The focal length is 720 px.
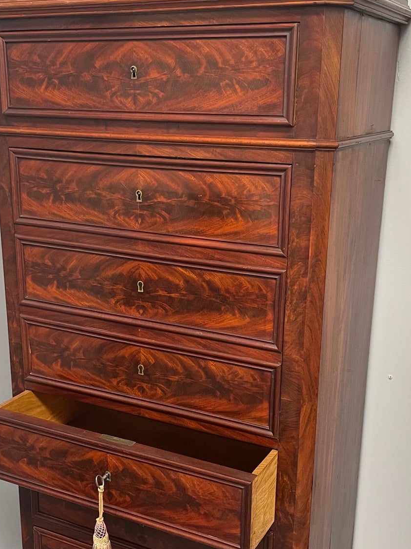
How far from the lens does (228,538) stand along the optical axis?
4.18 ft

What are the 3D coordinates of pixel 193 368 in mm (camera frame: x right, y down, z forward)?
(-23, 181, 1379)

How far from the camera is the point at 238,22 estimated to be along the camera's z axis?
47.5 inches

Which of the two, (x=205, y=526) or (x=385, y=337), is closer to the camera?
(x=205, y=526)

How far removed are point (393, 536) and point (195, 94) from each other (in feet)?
3.88

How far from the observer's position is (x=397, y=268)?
64.0 inches

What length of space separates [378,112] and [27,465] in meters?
1.02

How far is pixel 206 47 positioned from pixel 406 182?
0.58m

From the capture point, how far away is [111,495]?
1.40 metres

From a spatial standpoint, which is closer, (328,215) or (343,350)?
(328,215)

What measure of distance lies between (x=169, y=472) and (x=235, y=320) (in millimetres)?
307

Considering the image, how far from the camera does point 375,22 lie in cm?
134

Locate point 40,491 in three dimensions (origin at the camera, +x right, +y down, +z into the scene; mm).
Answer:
(-352, 463, 1501)

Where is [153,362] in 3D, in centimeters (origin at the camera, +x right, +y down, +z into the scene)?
(-10, 18, 143)

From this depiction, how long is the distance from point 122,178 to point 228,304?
318 millimetres

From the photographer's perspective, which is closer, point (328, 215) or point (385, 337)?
point (328, 215)

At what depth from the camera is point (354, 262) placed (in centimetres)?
145

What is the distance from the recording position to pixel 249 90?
4.02 feet

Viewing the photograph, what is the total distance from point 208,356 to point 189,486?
24 centimetres

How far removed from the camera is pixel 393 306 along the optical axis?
5.39ft

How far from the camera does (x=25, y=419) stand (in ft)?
4.81
